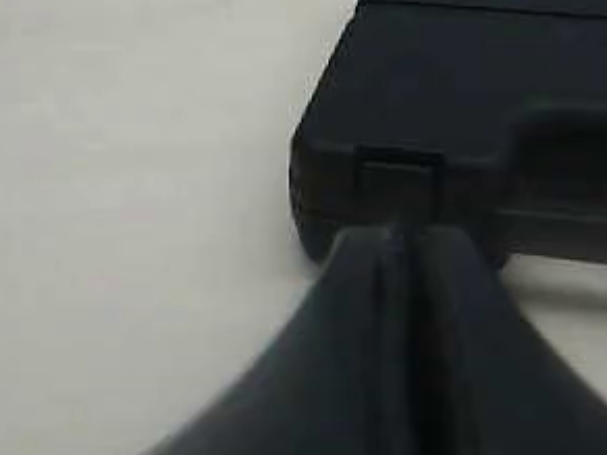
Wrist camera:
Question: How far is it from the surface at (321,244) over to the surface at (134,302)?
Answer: About 7.4 cm.

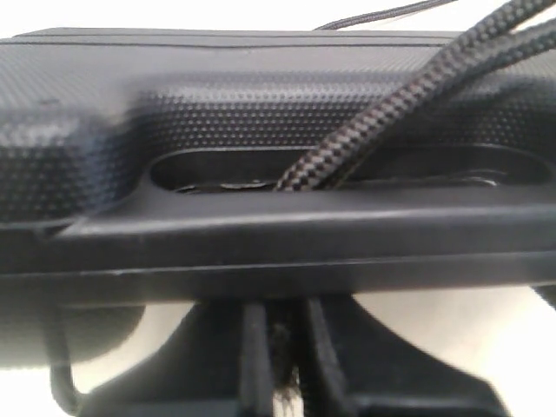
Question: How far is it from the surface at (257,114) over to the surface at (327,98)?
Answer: About 1.5 cm.

